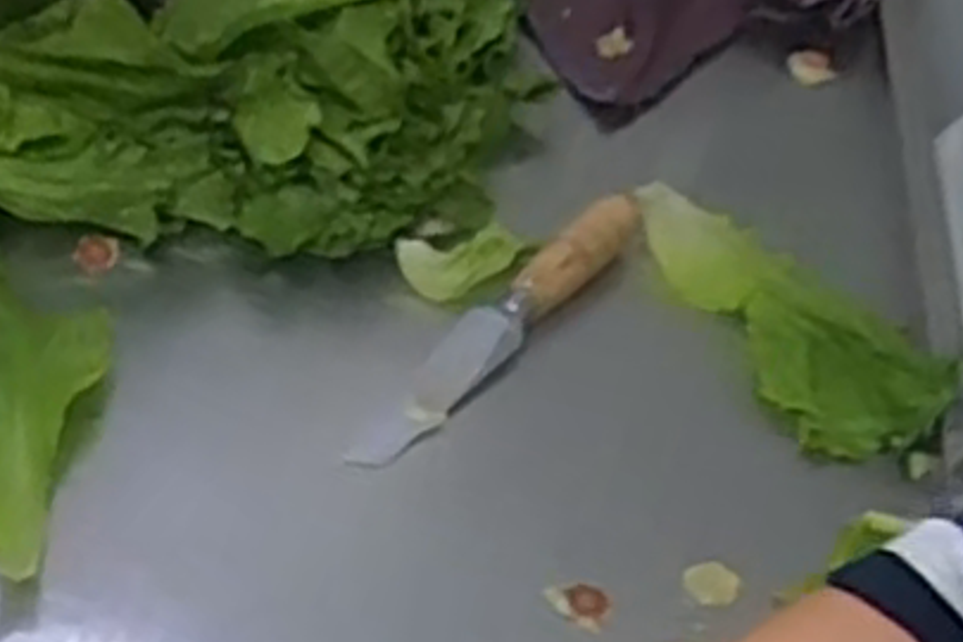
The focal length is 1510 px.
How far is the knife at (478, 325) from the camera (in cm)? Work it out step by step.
Edge pixels: (350, 464), (633, 198)
Real size parallel to the image plane ≈ 17.9 cm
Size in the image = √((633 - 350)² + (464 - 198)²) = 388 px
Distance from the camera = focal length × real size / size in the image = 1510 × 17.9 / 388 = 69.7 cm
